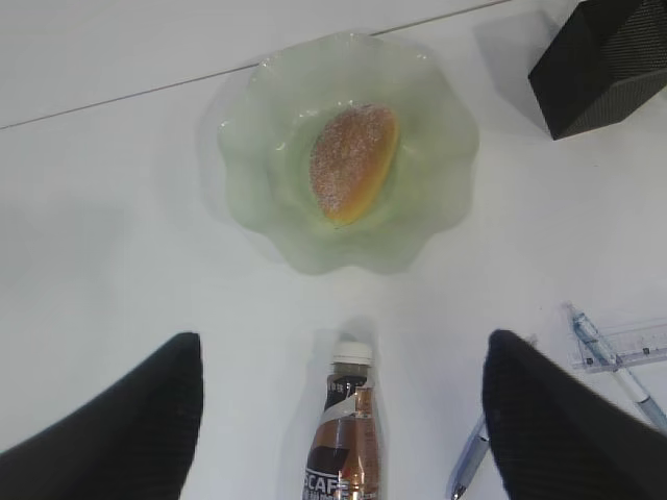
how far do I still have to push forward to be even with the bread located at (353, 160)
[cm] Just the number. 30.6
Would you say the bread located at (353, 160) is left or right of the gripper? right
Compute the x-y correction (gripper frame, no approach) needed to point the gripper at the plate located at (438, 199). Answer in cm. right 8.7, down 6.1
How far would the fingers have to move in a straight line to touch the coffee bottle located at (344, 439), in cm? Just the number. 28.8
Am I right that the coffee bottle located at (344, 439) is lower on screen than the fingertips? yes
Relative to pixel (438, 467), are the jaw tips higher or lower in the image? higher
